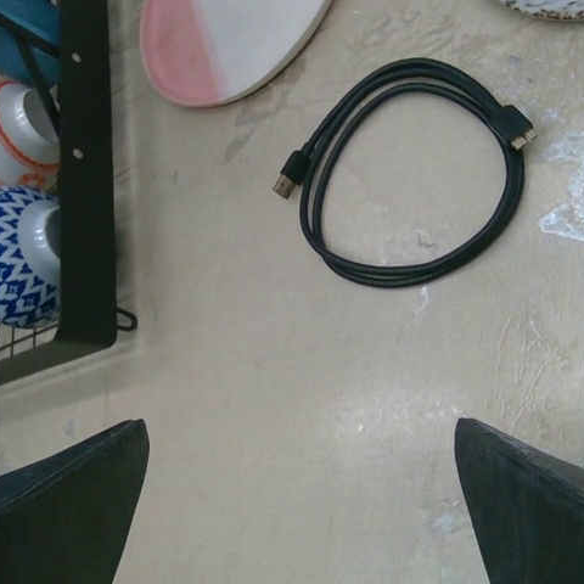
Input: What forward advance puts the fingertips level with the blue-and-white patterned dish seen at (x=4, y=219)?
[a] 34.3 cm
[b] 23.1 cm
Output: b
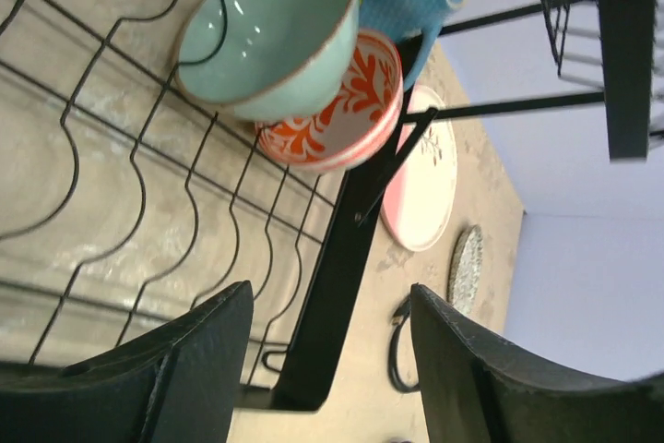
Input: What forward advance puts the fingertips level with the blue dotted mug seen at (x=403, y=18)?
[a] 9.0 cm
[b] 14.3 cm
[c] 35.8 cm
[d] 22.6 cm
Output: d
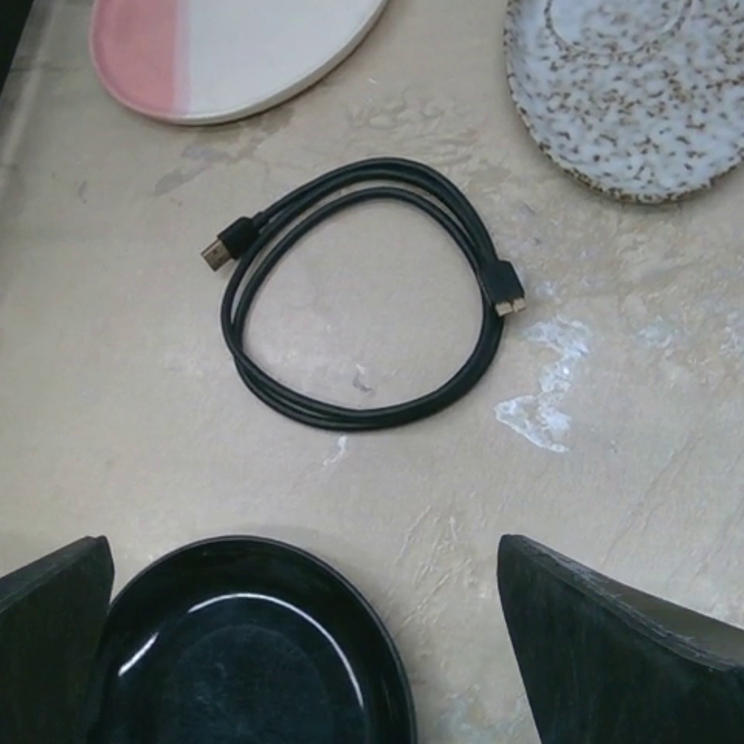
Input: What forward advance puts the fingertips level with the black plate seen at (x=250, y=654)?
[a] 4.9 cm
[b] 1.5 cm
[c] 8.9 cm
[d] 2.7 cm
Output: a
